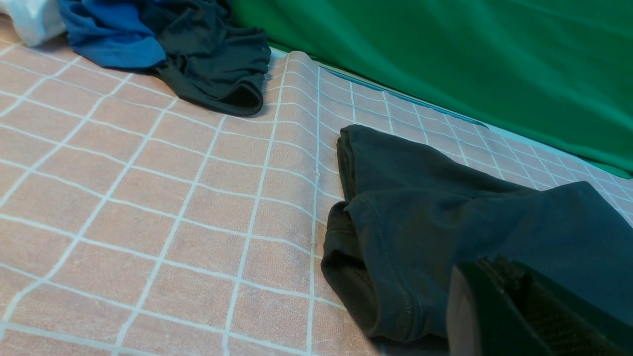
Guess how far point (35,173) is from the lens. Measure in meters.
0.283

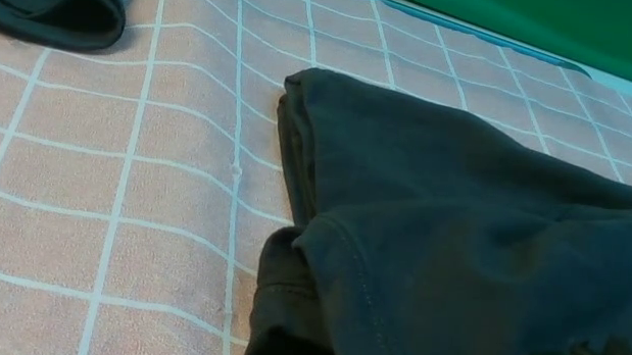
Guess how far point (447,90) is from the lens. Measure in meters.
0.550

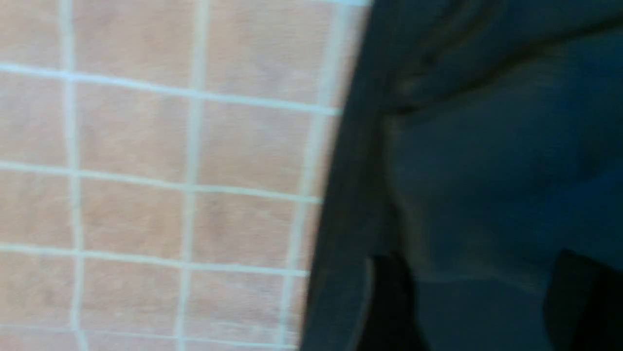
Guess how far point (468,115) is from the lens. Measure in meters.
0.159

